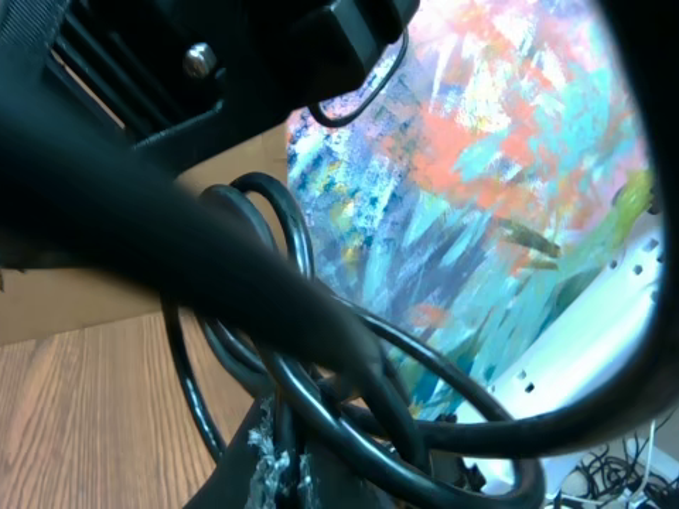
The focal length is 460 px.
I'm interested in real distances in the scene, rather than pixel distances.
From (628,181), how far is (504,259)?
382mm

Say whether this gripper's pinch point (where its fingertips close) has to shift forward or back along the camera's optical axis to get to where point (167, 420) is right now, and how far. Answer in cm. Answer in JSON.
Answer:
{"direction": "forward", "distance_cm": 46.1}

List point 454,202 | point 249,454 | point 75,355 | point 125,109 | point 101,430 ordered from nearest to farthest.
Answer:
point 249,454 → point 125,109 → point 101,430 → point 75,355 → point 454,202

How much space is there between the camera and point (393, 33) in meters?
0.111

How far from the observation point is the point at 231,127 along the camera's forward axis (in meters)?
0.113

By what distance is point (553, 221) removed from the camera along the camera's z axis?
3.713 feet

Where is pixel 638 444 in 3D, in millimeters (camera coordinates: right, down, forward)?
(904, 579, 1473)

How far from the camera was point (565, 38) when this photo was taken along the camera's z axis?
919 mm

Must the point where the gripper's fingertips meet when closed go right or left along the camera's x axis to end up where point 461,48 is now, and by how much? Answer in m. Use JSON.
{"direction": "right", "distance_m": 0.223}

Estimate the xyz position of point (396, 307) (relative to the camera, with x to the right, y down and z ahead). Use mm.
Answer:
(122, 116, 1026)

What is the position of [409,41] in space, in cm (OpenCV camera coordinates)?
(11.5, -35.7, 78.2)

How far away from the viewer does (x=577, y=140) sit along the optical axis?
1049 mm

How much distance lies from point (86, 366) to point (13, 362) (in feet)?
0.390

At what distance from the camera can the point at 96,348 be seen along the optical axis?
2.220 feet

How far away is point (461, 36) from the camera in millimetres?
821

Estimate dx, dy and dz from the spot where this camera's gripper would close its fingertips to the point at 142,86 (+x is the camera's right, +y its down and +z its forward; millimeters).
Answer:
(-39, -75, 15)

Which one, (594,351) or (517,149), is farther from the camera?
(517,149)

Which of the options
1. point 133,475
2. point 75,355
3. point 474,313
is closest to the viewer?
point 133,475

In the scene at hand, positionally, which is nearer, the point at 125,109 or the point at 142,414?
the point at 125,109

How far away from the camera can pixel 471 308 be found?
113.8 centimetres

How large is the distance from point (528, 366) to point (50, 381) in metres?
0.616

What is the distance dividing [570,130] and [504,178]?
0.183 metres

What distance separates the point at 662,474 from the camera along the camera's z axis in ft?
4.496

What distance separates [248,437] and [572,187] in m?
1.188

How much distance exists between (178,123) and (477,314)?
1.123 meters

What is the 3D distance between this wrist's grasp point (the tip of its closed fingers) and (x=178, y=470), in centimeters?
48.1

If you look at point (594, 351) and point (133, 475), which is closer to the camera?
point (594, 351)
